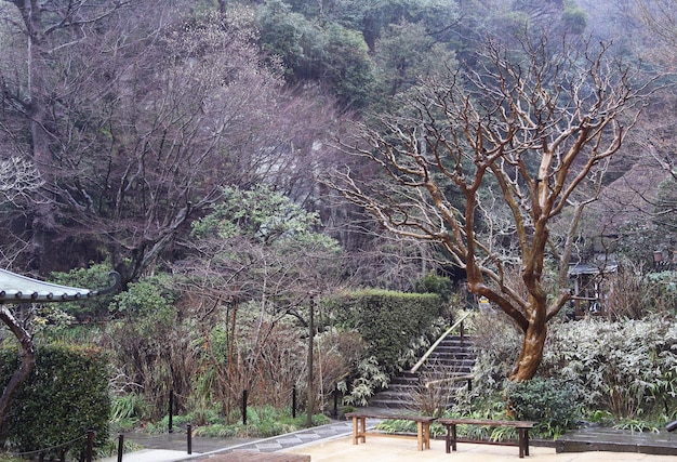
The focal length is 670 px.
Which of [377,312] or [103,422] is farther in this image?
[377,312]

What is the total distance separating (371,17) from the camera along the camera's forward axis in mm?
33062

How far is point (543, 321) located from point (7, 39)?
19.9 metres

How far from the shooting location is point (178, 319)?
1570cm

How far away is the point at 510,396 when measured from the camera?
10359mm

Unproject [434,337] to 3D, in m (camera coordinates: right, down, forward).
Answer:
(2.52, 2.79, 17.50)

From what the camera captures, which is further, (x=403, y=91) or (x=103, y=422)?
(x=403, y=91)

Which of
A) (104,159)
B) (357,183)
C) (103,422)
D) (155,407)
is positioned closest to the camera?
(103,422)

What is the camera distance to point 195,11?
24.8 m

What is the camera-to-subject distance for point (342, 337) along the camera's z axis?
1482cm

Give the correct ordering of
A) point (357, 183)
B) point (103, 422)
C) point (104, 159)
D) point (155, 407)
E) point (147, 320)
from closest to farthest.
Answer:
point (103, 422)
point (155, 407)
point (147, 320)
point (104, 159)
point (357, 183)

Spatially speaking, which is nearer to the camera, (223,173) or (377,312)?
(377,312)

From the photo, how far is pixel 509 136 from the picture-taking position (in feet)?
30.8

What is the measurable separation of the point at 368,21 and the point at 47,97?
59.7ft

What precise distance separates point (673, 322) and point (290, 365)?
7.26 m

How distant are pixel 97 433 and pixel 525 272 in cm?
674

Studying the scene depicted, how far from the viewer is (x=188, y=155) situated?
20.0 m

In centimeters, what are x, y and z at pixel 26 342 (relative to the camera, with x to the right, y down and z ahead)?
(-393, 140, 838)

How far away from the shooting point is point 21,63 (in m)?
20.9

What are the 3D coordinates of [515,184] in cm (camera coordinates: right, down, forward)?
(336, -88, 1265)

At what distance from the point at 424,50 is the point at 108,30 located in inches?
546

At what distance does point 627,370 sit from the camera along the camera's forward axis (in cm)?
1095

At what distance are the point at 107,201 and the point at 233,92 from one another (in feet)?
17.4
